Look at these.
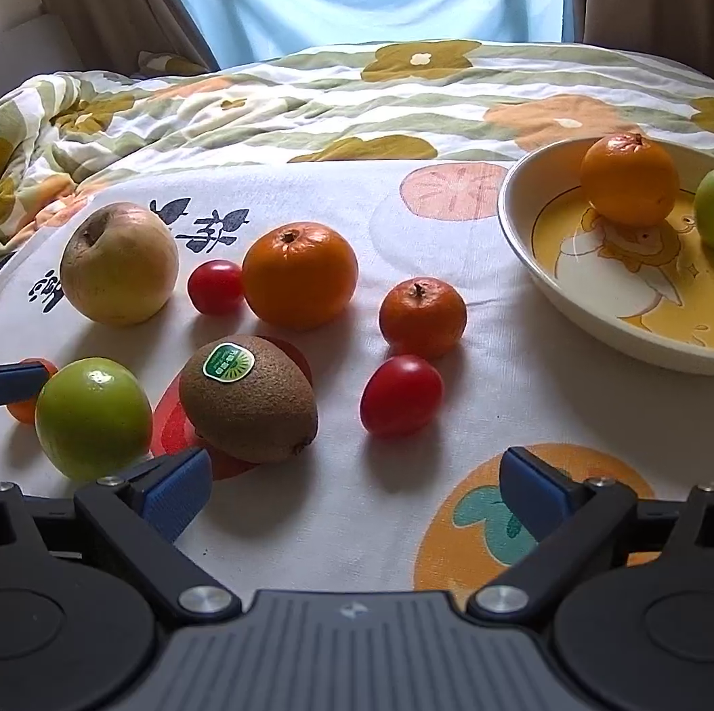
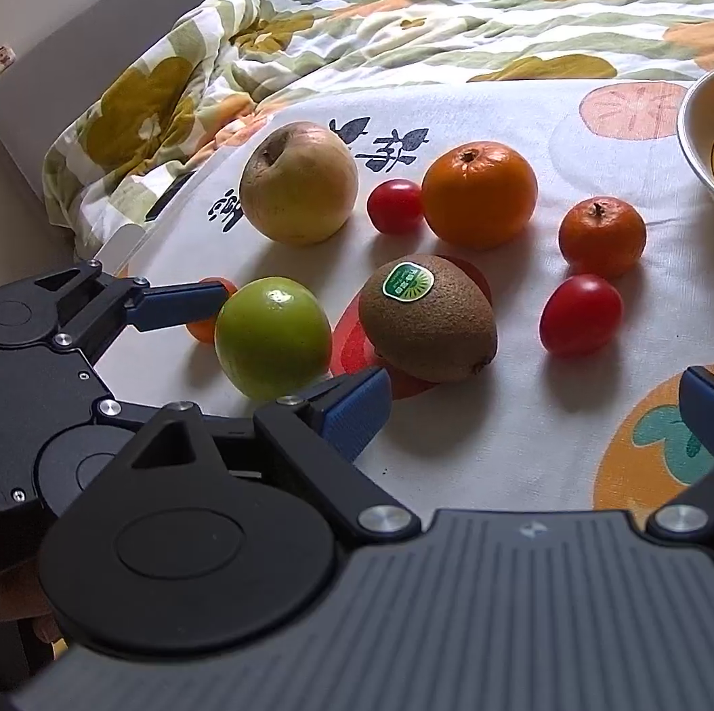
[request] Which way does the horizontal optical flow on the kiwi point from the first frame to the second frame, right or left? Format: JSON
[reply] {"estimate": "right"}
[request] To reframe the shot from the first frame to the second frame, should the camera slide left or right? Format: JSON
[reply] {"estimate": "left"}
